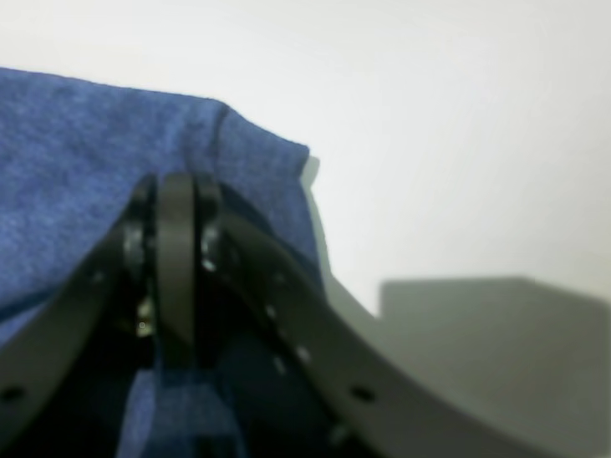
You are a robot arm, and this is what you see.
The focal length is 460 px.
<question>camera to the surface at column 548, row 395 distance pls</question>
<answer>around 4.4 inches</answer>
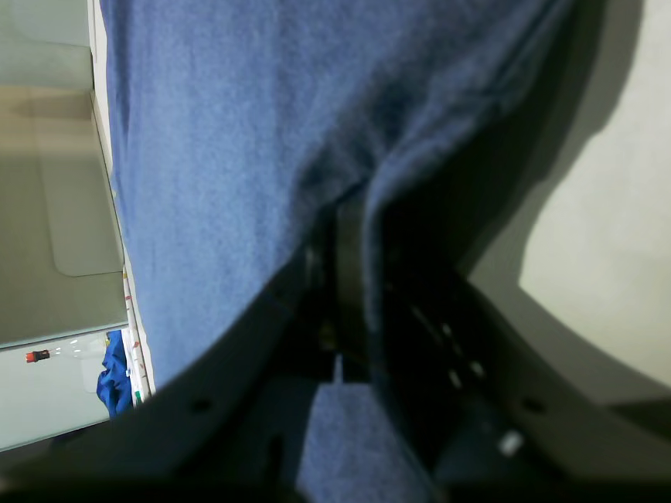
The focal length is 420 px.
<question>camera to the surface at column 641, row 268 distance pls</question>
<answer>around 2.6 inches</answer>
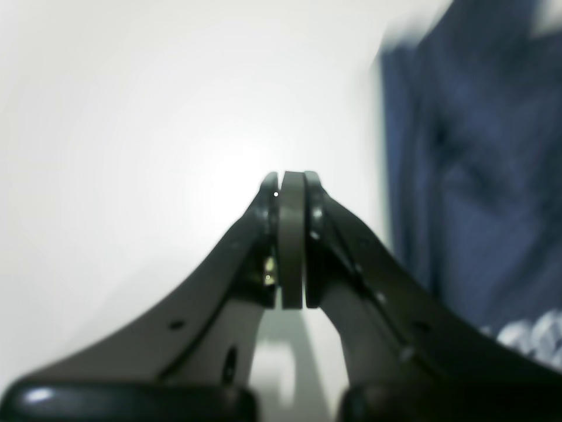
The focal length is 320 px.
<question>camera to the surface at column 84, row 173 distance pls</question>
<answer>around 6.8 inches</answer>
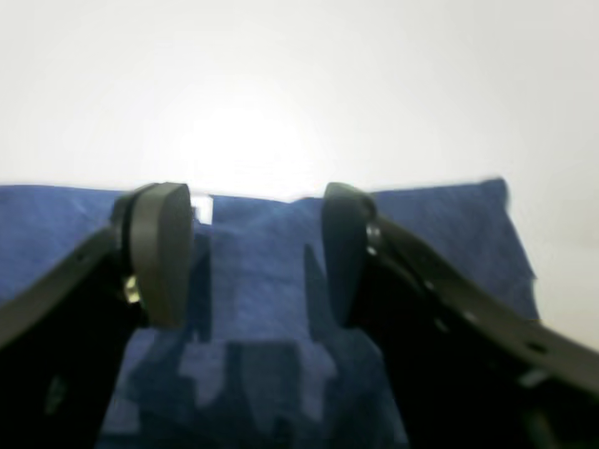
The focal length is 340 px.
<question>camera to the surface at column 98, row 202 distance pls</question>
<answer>around 6.5 inches</answer>
